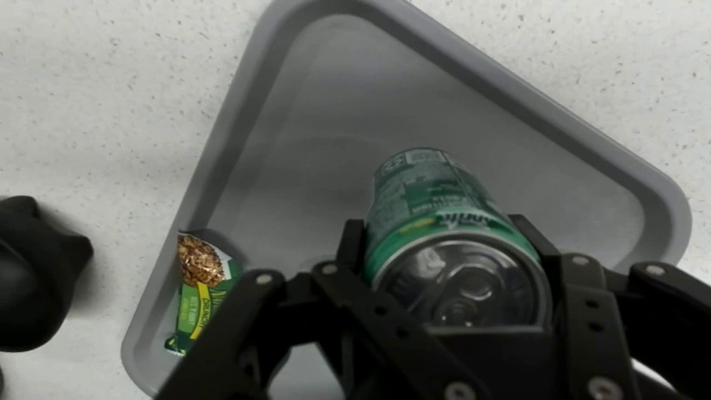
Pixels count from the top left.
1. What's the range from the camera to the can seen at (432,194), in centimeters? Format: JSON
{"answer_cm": 14.1}
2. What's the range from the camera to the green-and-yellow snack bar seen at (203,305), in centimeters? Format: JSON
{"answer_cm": 31.7}
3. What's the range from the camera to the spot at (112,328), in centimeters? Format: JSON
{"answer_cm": 38.1}
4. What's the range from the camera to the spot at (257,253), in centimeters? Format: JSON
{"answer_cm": 32.0}
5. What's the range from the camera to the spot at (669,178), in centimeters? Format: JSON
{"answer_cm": 24.1}
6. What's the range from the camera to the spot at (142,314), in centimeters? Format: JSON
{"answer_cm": 34.4}
